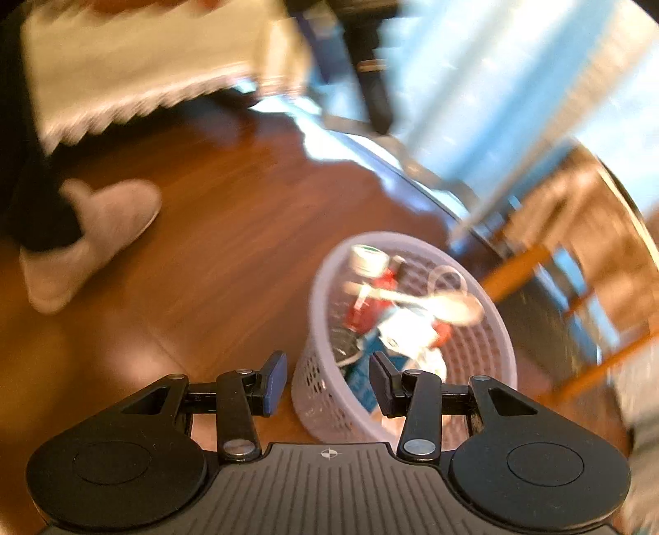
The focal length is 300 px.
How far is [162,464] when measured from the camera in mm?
45

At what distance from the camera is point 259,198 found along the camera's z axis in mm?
589

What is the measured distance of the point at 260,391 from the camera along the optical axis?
86 mm

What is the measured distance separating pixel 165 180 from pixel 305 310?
38.3cm

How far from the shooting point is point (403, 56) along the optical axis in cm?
60.3

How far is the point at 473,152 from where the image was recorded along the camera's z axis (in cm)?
68.0

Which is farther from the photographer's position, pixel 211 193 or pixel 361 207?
pixel 361 207

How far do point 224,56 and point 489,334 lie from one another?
71.9 centimetres

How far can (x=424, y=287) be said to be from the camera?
0.364 m

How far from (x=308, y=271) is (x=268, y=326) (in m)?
0.130

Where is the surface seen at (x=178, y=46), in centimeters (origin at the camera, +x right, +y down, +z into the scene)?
(-27.3, -45.8, 40.9)

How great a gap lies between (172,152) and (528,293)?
40.61 inches

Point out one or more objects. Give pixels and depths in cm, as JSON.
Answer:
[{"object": "basket", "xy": [494, 345], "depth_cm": 31.8}]

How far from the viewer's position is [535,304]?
0.747m

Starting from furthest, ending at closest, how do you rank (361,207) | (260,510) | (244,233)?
(361,207) > (244,233) > (260,510)

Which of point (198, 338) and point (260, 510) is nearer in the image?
point (260, 510)

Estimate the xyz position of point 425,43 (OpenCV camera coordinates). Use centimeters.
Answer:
(26.6, -59.9, 55.1)

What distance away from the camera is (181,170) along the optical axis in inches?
22.15
